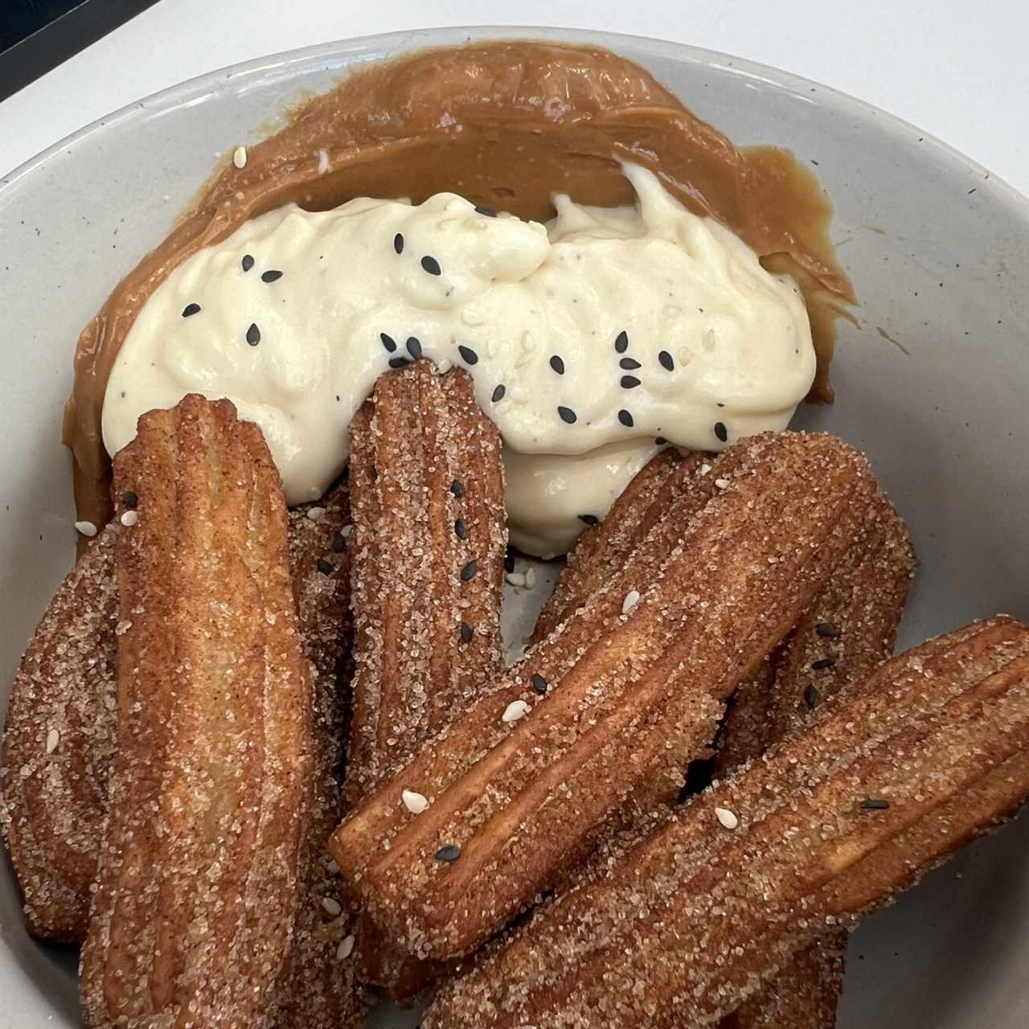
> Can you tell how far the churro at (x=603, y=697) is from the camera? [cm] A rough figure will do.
Around 19 cm.
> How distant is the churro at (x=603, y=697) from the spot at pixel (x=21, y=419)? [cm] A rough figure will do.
About 9 cm, straight-line.
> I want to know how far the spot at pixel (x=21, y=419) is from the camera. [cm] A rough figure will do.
Approximately 21 cm.
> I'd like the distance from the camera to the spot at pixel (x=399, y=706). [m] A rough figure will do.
Somewhere near 0.20 m.
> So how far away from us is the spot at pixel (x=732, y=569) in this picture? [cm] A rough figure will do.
I'd estimate 20 cm.
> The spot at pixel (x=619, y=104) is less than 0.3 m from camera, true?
Yes.
